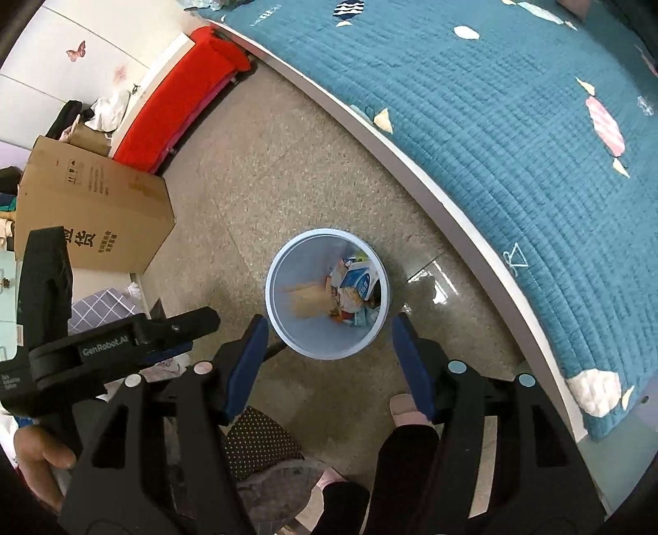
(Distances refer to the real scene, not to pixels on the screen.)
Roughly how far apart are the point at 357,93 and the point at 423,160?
0.137 m

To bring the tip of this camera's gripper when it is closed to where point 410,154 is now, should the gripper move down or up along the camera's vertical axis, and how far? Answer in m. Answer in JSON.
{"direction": "up", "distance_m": 0.156}

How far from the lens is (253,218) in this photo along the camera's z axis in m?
0.866

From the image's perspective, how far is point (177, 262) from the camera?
1023mm

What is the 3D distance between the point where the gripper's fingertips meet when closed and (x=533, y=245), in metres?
0.221

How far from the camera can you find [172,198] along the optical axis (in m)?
1.093

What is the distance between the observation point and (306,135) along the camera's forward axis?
0.826m

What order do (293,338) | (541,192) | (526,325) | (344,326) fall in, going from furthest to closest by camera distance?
(344,326), (293,338), (526,325), (541,192)

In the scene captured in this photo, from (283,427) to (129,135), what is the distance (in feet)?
4.643

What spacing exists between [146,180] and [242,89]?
66.2 cm

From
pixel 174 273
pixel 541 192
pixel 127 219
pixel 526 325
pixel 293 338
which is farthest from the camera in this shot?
pixel 174 273

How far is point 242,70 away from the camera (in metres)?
0.933

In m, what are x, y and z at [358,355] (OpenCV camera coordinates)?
(0.080, 0.287, 0.680)

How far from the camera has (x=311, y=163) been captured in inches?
31.64

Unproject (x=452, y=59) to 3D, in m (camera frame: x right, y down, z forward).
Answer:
(0.170, -0.270, 0.244)

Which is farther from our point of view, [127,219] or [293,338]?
[127,219]

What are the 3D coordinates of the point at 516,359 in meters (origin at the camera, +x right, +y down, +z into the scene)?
(0.507, 0.285, 0.511)

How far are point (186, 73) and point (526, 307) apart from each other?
1.332m

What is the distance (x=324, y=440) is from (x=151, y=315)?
41.75 inches

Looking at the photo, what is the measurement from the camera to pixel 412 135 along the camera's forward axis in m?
0.264

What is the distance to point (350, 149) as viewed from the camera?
2.482 ft

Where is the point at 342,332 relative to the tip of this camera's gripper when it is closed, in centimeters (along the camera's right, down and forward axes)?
(2.9, 15.7, 48.2)

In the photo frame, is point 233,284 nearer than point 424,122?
No

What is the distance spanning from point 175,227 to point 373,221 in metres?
0.933

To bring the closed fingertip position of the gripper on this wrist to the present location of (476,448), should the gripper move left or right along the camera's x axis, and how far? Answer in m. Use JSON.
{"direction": "right", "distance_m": 0.039}

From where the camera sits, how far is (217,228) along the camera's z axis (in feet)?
3.059

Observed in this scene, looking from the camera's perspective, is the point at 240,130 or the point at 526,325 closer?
the point at 526,325
